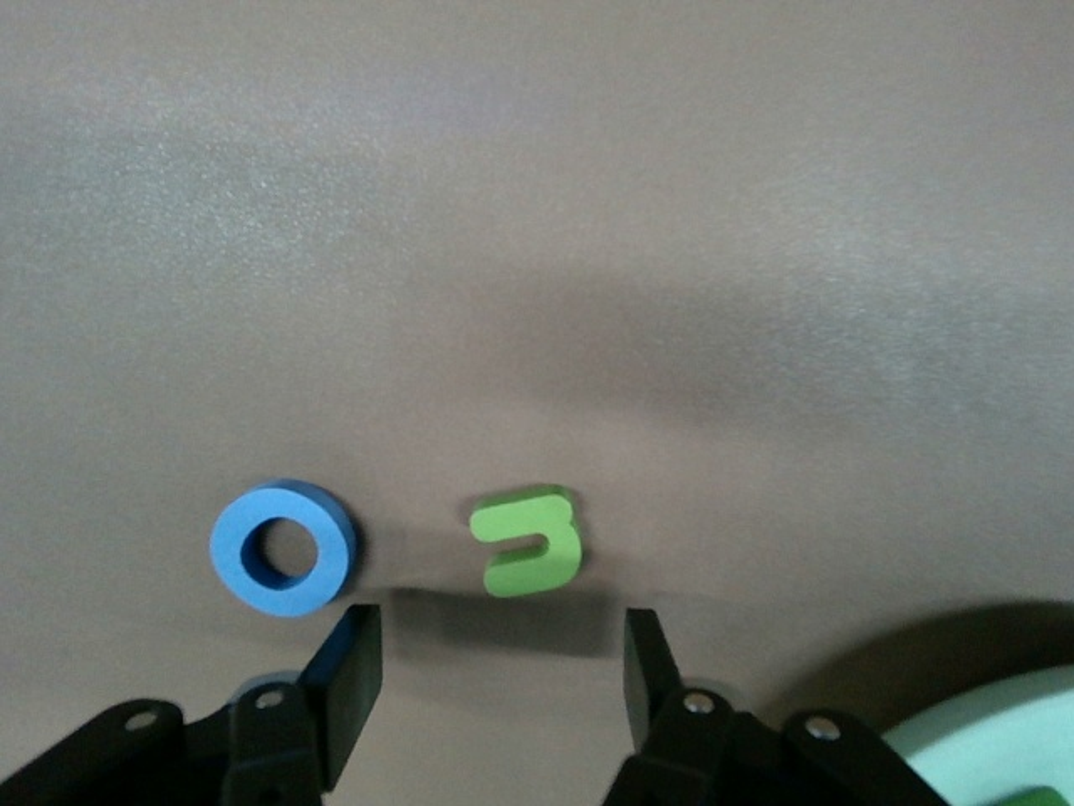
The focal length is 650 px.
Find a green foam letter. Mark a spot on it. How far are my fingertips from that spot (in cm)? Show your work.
Where the fingertips would meet: at (501, 656), depth ≈ 16.4 cm
Green foam letter: at (531, 541), depth ≈ 15.9 cm
Ahead = object depth - fingertip depth = 15.9 - 16.4 = -0.5 cm
Right of the fingertips ≈ 0.8 cm
Down from the fingertips ≈ -3.0 cm
Total distance = sqrt(ahead^2 + right^2 + down^2) = sqrt((-0.5)^2 + 0.8^2 + (-3.0)^2) = 3.1 cm
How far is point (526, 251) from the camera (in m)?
0.145
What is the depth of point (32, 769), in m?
0.094
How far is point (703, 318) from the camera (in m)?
0.148
